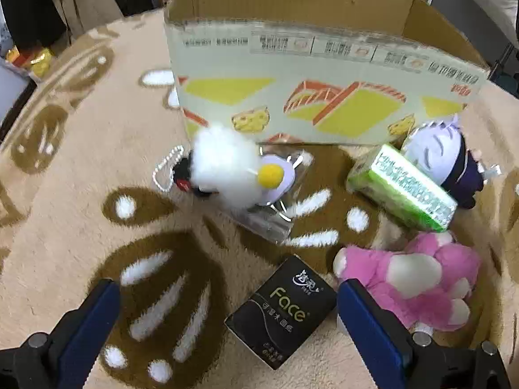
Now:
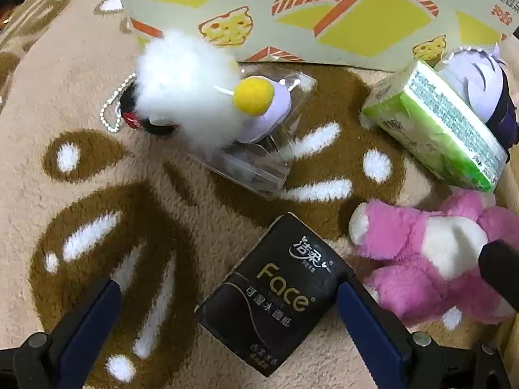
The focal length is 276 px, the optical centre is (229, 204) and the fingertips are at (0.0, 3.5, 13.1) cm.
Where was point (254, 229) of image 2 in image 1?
[267, 266]
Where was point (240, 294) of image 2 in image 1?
[258, 307]
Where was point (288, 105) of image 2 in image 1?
[293, 178]
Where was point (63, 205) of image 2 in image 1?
[121, 243]
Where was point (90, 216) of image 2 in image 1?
[146, 252]
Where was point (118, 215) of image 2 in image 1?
[170, 253]
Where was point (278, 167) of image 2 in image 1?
[284, 222]
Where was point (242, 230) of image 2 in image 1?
[259, 267]
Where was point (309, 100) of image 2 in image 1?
[308, 172]
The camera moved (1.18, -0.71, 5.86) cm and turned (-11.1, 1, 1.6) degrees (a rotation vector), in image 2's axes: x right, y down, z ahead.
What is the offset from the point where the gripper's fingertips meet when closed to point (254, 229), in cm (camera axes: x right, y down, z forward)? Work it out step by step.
Match in image 1: (267, 266)
Lens distortion: too large to triangulate
Estimated depth ≈ 13.9 cm
Right of the camera = (x − centre x) × depth / focal length = (254 − 229) × 13.9 / 276 = 1.3 cm
Down from the camera = (y − centre y) × depth / focal length = (229 − 204) × 13.9 / 276 = 1.3 cm
From the fingertips = (right, down, depth) − fingertips = (1.3, 1.3, 13.9) − (0.0, 3.5, 13.1) = (1.3, -2.2, 0.8) cm
Between the fingers? no
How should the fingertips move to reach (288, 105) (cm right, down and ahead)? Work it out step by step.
Match in image 1: (293, 178)
Lens distortion: too large to triangulate
Estimated depth ≈ 14.0 cm
Right of the camera ≈ 3.2 cm
Down from the camera ≈ -5.3 cm
From the fingertips = (right, down, depth) − fingertips = (3.2, -5.3, 14.0) − (0.0, 3.5, 13.1) = (3.2, -8.8, 0.9) cm
Between the fingers? no
